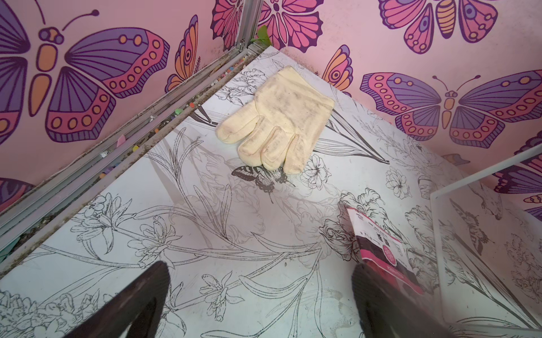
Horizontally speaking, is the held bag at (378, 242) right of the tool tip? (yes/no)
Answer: yes
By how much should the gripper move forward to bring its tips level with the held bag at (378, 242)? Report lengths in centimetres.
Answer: 12 cm
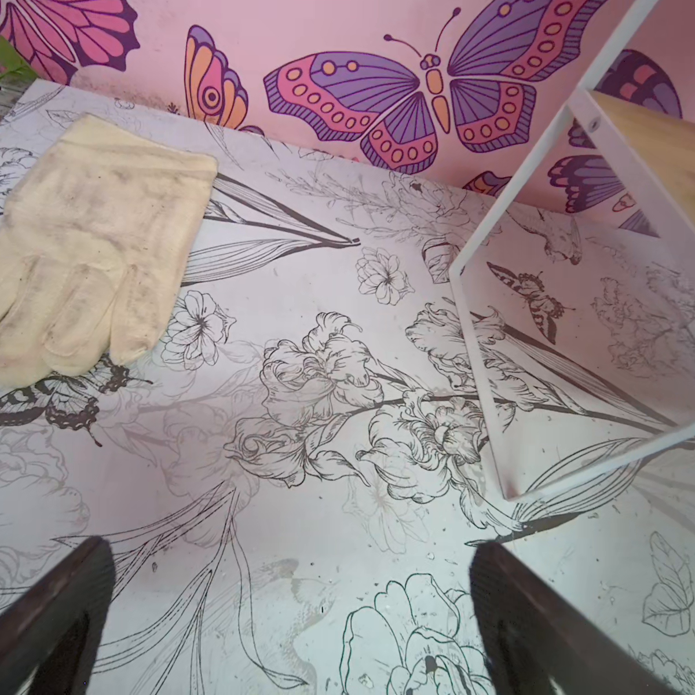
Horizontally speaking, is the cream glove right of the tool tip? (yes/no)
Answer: no
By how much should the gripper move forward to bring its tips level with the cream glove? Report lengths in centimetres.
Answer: 21 cm
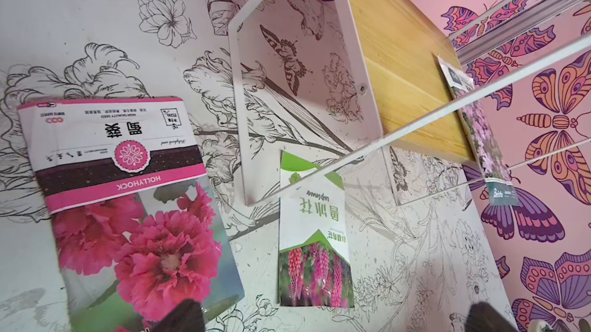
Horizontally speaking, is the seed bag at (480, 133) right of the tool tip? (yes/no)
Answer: yes
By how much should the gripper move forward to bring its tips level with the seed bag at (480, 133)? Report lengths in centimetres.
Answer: 27 cm
